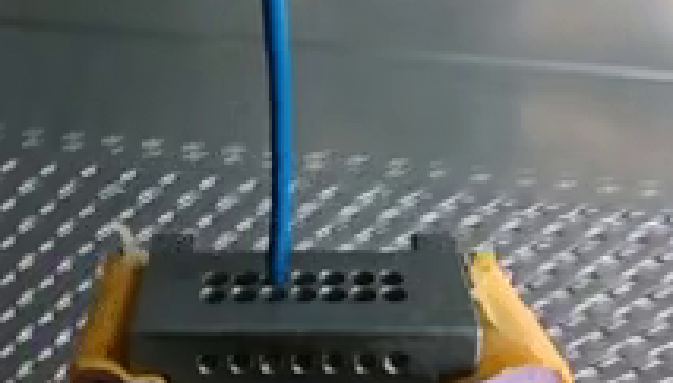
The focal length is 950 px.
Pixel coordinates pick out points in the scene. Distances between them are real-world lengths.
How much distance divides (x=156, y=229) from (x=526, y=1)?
210mm

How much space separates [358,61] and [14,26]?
0.165 m

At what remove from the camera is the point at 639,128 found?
454mm

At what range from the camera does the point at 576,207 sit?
1.530 ft

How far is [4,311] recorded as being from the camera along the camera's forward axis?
1.609 ft

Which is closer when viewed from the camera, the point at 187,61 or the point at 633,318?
the point at 187,61

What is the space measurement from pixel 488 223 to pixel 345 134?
0.270 feet

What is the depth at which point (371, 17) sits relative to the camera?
44.0 cm

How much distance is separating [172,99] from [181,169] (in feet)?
0.115

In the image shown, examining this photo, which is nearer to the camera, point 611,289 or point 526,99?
point 526,99

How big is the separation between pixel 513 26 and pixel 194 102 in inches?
6.08

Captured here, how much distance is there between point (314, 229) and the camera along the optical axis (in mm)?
473

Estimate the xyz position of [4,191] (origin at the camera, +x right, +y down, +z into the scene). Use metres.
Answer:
(-0.167, 0.000, 0.471)

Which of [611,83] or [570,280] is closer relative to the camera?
[611,83]

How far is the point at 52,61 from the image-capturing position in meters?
0.450

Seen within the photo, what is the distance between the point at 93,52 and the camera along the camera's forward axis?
1.471ft

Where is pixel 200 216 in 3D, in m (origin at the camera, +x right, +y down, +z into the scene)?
(-0.068, 0.013, 0.472)

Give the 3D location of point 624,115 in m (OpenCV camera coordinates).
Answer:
(0.134, -0.036, 0.452)

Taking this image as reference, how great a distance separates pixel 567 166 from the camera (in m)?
0.460

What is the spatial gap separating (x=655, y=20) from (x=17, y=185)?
0.315 m

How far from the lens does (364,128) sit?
1.498ft
